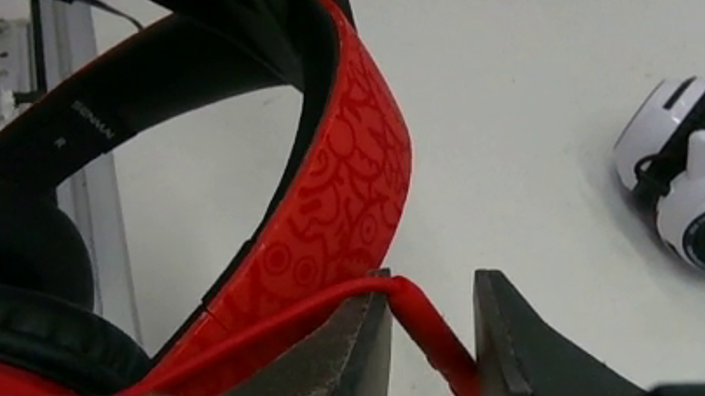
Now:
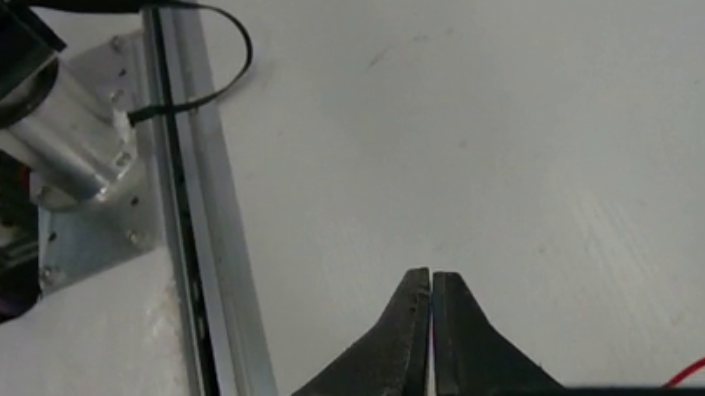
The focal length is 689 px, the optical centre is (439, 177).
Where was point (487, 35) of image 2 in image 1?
hidden
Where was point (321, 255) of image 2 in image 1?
[203, 255]
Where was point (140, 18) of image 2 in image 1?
[30, 9]
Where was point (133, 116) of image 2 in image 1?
[18, 96]
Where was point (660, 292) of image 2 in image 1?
hidden
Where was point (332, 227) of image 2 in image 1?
[215, 233]
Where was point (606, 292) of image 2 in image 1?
[450, 315]
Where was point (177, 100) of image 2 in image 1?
hidden
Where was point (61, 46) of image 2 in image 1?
out of view
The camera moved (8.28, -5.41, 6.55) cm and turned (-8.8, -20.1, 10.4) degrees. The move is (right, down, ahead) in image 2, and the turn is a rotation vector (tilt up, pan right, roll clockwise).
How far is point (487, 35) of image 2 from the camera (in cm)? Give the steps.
Same point in image 1: hidden, so can't triangulate
Depth ≈ 45.6 cm
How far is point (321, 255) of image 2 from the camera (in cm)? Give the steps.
Same point in image 1: (203, 255)
Lens distortion: small
Corrected for the turn = (203, 255) rotated by (8.8, 20.1, -10.4) degrees = (461, 165)
Disparity in x = 461 - 321 = 140 px
Pixels from centre = 461 - 439 = 22 px
Depth = (focal length · move right - pixels from centre · move ahead) / disparity = (689 · 8.28 - 22 · 6.55) / 140 = (5704.92 - 144.1) / 140 = 5560.82 / 140 = 39.7 cm
